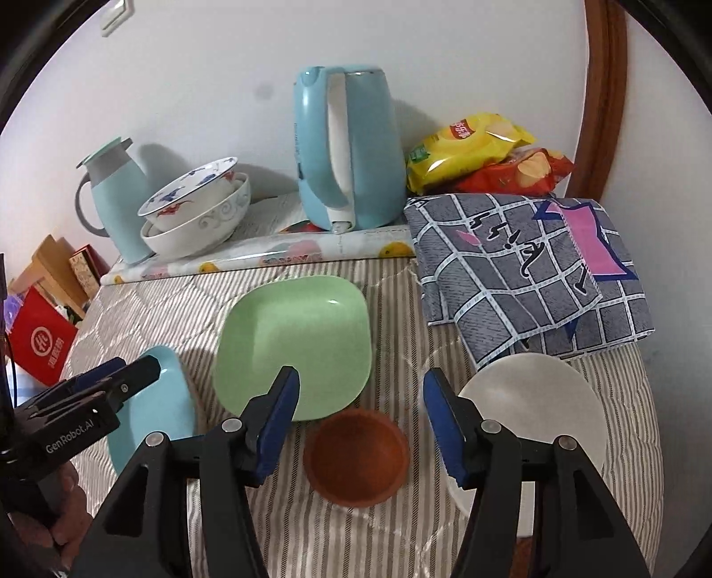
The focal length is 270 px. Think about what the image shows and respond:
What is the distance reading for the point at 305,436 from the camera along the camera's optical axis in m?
0.201

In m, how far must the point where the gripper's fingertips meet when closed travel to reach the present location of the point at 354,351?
0.117

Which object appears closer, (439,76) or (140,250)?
(439,76)

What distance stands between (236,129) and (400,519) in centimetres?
54.6

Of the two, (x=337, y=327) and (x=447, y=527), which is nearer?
(x=447, y=527)

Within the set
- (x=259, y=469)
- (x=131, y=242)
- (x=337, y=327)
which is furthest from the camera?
(x=131, y=242)

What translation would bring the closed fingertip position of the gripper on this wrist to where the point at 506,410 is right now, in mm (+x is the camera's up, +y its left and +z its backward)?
(-40, -102, -37)

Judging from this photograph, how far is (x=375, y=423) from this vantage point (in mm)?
179

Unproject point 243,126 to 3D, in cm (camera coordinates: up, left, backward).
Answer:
(29.2, 19.7, -35.0)

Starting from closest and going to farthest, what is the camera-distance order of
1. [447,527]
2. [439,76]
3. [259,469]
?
[259,469], [447,527], [439,76]

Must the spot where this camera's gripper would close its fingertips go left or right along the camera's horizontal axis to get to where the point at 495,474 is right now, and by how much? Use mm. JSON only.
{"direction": "right", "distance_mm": 33}

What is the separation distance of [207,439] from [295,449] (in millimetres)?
154

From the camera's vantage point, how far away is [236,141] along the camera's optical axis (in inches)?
14.59

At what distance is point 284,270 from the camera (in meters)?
0.324

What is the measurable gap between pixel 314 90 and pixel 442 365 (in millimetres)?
264

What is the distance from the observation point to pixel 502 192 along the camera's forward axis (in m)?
0.272

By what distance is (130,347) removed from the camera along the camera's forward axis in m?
0.279

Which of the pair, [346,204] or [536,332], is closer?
[536,332]

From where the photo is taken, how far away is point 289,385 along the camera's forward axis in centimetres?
10.2

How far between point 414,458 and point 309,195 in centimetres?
30.3

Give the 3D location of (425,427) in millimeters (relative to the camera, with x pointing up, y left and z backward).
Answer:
(-98, -50, -197)

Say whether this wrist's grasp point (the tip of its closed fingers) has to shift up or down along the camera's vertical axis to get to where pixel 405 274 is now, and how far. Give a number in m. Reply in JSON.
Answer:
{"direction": "up", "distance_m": 0.068}

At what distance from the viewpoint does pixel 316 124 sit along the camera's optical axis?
194 millimetres

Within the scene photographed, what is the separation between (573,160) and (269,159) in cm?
56.7

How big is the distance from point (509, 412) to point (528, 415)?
0.057ft

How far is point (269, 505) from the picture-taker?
0.542 feet

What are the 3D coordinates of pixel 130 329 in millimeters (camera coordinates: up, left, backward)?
(-38, 346, -299)
